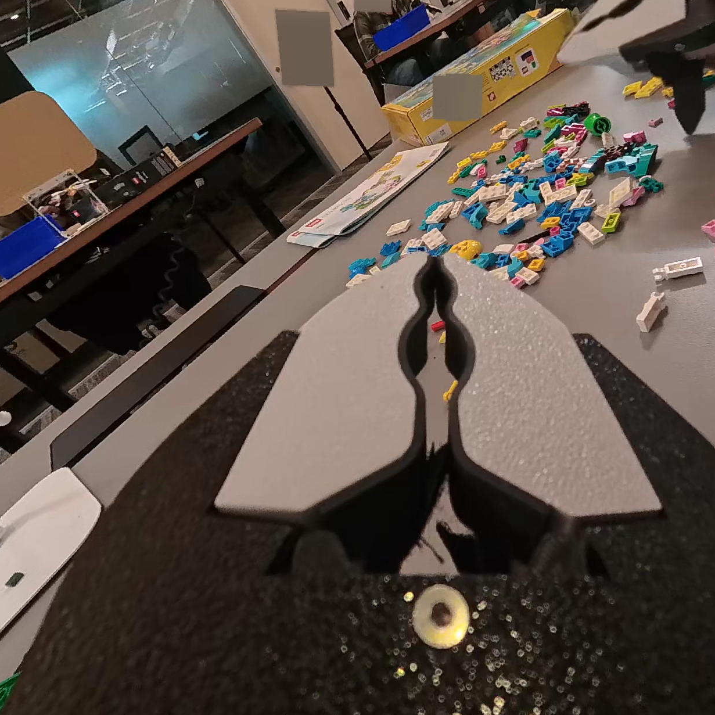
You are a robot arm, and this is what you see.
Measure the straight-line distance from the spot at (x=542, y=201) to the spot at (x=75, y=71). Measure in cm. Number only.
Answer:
403.5
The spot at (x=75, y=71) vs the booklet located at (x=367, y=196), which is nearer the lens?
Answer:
booklet located at (x=367, y=196)
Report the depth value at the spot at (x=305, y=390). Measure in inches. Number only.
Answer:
3.4
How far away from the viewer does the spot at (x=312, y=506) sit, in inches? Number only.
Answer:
2.7
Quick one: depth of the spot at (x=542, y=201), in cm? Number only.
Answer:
33.5
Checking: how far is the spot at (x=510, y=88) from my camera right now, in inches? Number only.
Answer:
22.6
